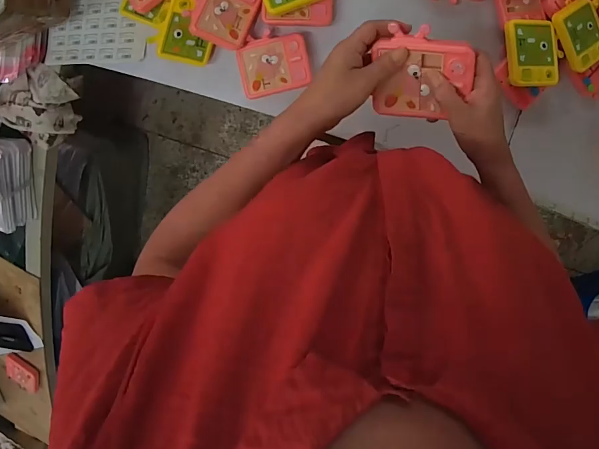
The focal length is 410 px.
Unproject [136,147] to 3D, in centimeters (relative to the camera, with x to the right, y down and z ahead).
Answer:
(-59.2, -26.9, 138.3)

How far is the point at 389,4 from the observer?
21.65 inches

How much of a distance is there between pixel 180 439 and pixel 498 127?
38.2 cm

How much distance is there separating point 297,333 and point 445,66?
296 mm

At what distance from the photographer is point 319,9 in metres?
0.539

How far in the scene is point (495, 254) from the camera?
0.838 feet

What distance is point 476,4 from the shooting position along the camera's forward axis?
0.527 meters

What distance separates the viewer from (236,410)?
0.181 metres

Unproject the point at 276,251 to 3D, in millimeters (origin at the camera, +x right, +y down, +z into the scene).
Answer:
(-14, 16, 246)

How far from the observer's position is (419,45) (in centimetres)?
35.7

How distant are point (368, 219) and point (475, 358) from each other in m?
0.113

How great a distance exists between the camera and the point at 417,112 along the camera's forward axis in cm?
40.8

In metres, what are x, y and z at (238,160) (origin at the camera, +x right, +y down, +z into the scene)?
(-0.056, -0.058, 0.372)

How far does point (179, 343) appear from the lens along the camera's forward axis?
0.215 meters

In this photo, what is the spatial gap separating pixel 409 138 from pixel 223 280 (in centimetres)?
45.5

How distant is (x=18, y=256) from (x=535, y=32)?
108.0 cm

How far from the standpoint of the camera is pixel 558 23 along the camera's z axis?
18.62 inches

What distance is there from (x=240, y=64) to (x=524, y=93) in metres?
0.451
